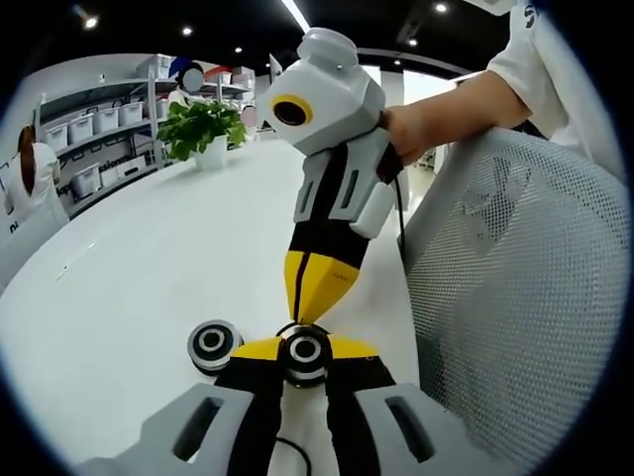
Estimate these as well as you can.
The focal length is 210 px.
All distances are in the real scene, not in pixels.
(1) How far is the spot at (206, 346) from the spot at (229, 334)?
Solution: 1.9 centimetres
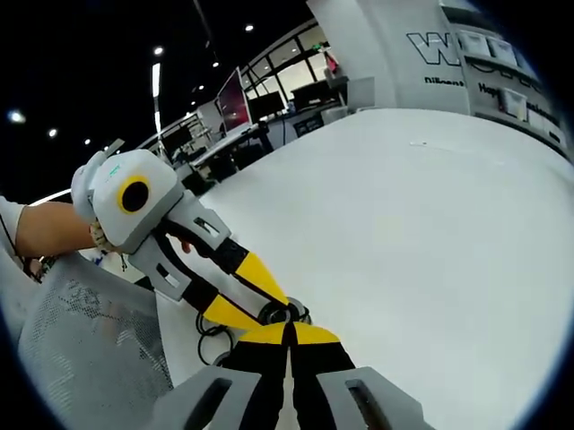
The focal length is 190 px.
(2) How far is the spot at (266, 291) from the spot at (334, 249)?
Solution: 9.2 centimetres
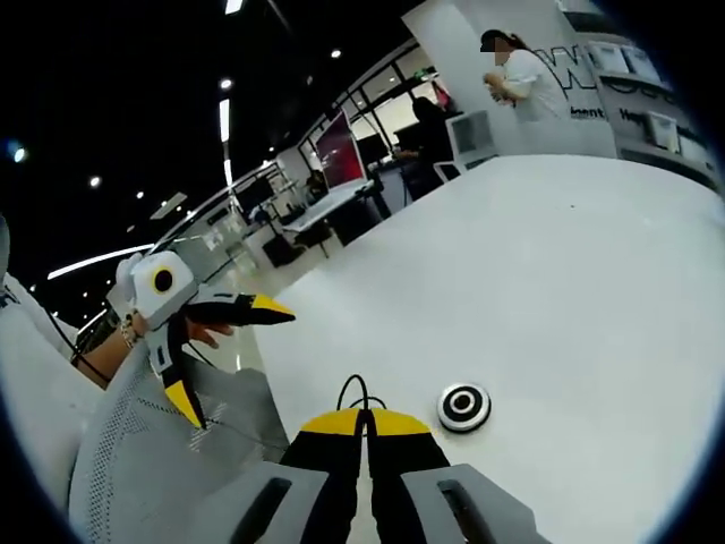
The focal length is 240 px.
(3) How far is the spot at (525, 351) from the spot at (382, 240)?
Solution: 41.0 centimetres
